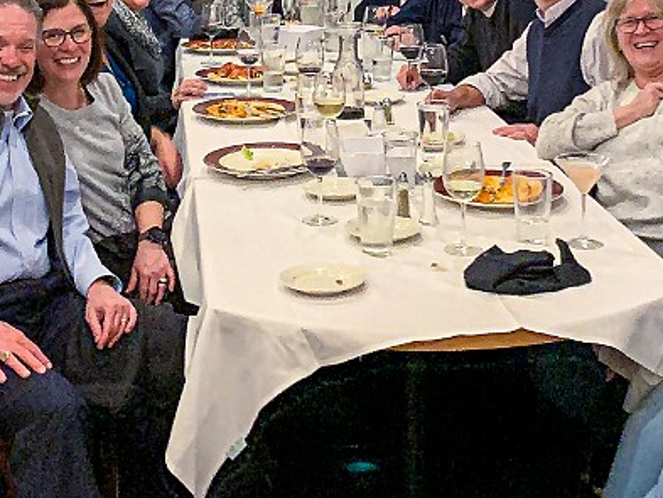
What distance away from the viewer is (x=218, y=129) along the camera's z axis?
360cm

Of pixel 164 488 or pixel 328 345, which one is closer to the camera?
pixel 328 345

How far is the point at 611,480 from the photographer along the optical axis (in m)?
2.51

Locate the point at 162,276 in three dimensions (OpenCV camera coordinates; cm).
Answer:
(-38, 6, 319)

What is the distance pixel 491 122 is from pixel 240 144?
0.75 meters

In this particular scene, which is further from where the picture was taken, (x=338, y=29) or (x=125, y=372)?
(x=338, y=29)

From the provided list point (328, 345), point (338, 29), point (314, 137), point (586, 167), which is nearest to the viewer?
point (328, 345)

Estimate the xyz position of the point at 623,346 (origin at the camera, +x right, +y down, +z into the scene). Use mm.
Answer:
(456, 153, 2178)

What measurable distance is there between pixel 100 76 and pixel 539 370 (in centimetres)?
126

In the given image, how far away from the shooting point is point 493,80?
13.9ft

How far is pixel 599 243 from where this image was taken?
250cm

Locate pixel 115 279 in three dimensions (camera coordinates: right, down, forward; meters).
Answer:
(-0.44, 0.06, 2.87)

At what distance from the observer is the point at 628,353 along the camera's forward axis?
7.18ft

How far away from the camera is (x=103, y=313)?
275 centimetres

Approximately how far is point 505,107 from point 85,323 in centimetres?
187

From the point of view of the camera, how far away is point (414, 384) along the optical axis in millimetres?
2727

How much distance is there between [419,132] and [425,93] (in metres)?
0.96

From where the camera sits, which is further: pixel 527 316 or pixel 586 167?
pixel 586 167

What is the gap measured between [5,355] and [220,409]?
0.50 meters

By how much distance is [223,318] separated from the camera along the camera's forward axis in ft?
7.17

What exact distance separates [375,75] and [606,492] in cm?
212

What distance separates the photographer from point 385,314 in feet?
7.16

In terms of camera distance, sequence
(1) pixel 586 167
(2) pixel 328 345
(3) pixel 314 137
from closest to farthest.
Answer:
1. (2) pixel 328 345
2. (1) pixel 586 167
3. (3) pixel 314 137
